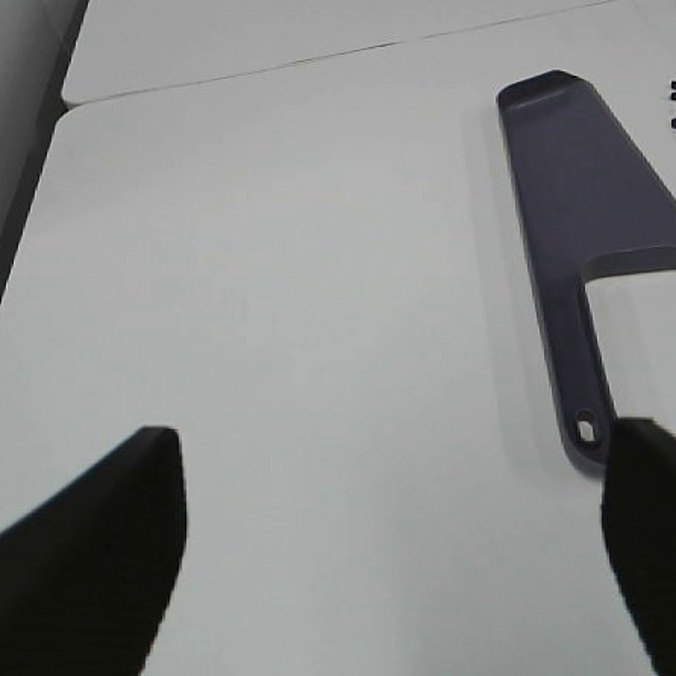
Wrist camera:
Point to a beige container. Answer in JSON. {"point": null}
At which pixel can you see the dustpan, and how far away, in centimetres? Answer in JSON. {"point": [597, 206], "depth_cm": 50.0}
